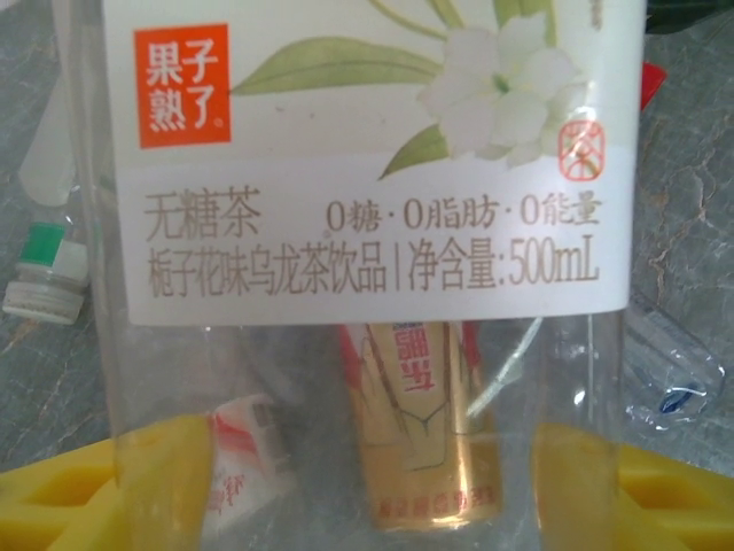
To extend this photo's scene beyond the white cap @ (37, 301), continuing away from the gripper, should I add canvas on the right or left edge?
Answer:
left
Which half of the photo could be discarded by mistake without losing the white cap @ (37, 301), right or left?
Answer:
right
